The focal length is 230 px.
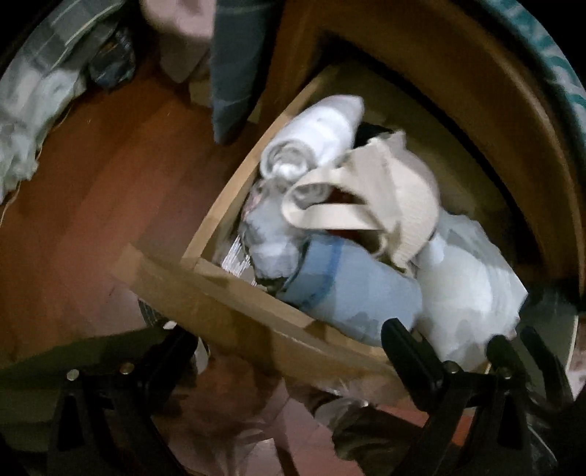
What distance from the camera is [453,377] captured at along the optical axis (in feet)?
0.19

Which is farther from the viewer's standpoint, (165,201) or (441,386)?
(165,201)

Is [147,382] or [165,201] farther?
[165,201]

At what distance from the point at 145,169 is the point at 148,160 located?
0.03 meters

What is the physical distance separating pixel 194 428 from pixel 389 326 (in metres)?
0.60

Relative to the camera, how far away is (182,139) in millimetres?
532

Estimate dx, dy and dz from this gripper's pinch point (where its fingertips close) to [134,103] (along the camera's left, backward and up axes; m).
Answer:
(0.532, -0.375, 0.546)

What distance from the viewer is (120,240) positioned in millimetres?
455

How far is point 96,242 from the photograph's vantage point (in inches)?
17.07

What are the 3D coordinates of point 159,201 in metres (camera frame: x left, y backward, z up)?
(0.331, -0.495, 0.129)

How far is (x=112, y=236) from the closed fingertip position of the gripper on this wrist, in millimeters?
564

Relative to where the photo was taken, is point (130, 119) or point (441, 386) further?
point (130, 119)

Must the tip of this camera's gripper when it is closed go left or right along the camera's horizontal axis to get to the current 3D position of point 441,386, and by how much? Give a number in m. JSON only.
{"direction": "right", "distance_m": 0.055}

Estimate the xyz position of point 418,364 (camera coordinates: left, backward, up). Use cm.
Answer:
(-5.2, -7.2, -4.5)

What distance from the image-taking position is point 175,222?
1.642 feet

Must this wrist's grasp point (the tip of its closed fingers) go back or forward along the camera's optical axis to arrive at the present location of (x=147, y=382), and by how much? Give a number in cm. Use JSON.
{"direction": "back", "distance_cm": 7.3}

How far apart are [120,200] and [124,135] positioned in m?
0.23

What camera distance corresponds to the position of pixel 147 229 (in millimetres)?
479

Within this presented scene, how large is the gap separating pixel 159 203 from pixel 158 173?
89mm

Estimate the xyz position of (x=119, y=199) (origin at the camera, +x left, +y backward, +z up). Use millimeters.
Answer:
(459, -466, 144)

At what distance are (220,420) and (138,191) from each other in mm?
628

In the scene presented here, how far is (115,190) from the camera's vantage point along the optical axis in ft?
1.52

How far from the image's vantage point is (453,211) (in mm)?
283

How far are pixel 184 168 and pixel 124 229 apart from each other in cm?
22.6

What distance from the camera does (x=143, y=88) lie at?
518 mm
